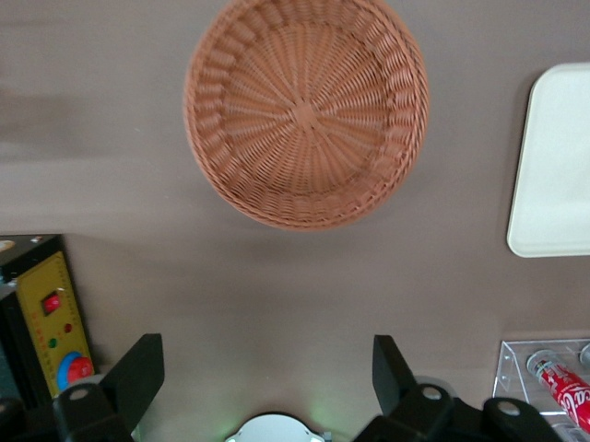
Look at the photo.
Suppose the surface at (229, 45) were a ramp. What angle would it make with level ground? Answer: roughly 57°
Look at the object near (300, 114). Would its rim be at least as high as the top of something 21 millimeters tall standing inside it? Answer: yes
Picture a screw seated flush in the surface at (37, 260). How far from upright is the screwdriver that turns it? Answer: roughly 88°
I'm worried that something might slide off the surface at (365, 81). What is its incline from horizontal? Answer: roughly 1°
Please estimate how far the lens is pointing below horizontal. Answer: roughly 71°
